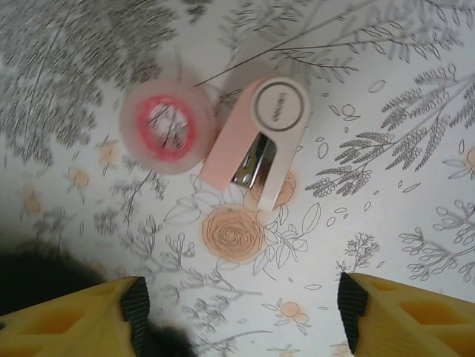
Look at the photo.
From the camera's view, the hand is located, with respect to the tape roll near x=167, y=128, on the right.
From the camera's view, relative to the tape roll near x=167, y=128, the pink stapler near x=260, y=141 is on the right.
